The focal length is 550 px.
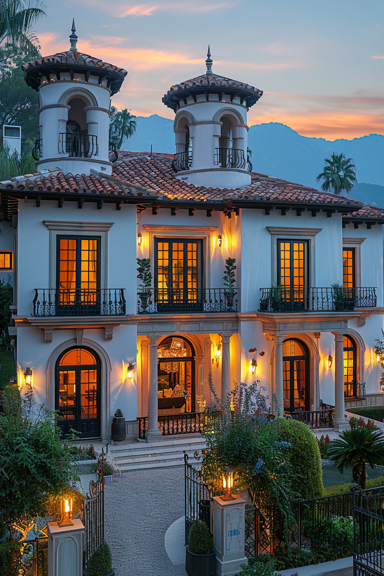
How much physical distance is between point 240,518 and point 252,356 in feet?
37.7

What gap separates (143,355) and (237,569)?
11.8 metres

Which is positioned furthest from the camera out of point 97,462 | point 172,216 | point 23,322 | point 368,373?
point 368,373

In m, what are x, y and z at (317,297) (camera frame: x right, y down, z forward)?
(5.12, 0.37, 22.61)

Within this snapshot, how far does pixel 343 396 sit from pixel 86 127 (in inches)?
598

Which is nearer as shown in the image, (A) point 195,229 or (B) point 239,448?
(B) point 239,448

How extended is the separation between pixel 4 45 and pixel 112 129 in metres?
10.7

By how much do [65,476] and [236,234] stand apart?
571 inches

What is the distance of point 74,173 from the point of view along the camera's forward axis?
2123 cm

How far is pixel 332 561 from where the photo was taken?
11197 millimetres

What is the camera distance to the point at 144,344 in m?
21.3

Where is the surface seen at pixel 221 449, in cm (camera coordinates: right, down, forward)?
(57, 314, 1074)

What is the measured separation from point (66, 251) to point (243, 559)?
39.4 ft

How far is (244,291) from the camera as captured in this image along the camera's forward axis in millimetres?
21772

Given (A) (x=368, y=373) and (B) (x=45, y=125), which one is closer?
(B) (x=45, y=125)

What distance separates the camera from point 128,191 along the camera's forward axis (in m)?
19.0

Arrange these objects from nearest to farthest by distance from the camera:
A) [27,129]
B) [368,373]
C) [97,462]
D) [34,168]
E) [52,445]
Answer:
[52,445] → [97,462] → [368,373] → [34,168] → [27,129]

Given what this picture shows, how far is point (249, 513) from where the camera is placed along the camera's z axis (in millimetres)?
11298

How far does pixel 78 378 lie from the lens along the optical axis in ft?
63.6

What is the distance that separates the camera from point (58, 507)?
932cm

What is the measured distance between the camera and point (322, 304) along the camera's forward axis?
22110mm

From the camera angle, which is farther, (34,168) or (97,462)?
(34,168)

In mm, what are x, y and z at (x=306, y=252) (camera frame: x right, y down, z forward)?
(4733, -1488, 22896)
